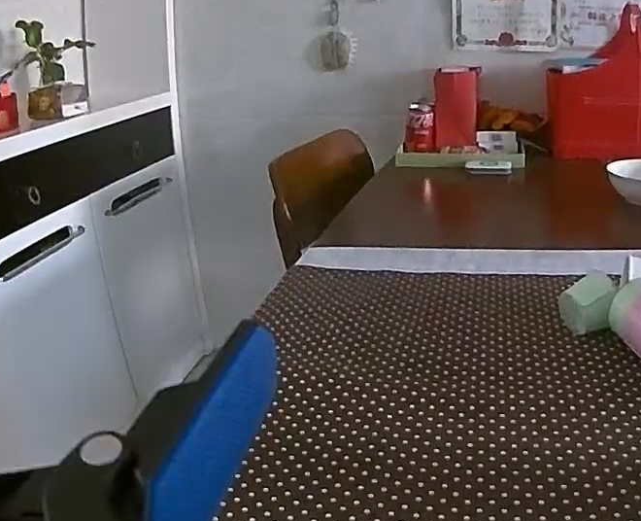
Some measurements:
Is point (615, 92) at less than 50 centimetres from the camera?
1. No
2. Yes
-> 1.
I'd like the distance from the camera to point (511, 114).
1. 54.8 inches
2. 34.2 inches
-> 1.
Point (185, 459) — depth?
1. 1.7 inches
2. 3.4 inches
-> 2.
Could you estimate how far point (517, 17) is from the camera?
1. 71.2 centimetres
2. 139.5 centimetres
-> 2.
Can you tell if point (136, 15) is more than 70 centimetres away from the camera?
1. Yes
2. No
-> 1.
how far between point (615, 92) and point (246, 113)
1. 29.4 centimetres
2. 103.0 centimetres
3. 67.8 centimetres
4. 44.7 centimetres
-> 2.
